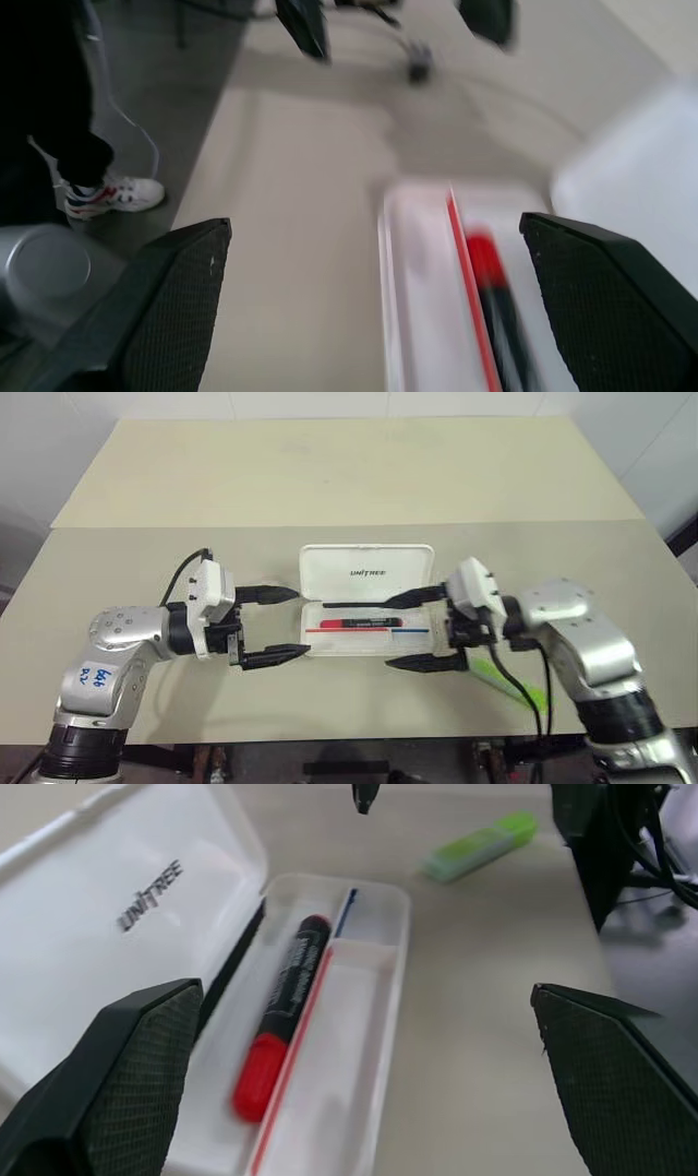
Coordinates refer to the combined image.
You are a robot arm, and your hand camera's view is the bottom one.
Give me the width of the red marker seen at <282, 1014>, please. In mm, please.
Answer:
I'd estimate 18 millimeters.
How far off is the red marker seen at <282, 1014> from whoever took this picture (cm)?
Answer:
Somewhere near 23.1 centimeters.
